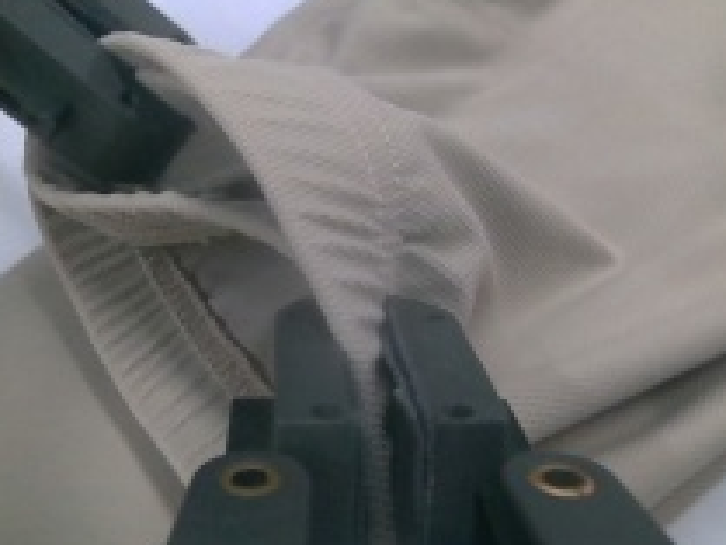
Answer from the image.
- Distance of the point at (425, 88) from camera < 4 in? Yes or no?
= no
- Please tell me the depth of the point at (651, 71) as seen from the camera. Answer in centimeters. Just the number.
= 21.2
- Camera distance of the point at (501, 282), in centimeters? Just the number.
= 16.5
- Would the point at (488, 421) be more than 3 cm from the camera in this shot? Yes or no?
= yes
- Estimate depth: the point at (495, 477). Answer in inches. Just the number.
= 2.9
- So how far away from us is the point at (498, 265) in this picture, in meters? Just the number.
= 0.165
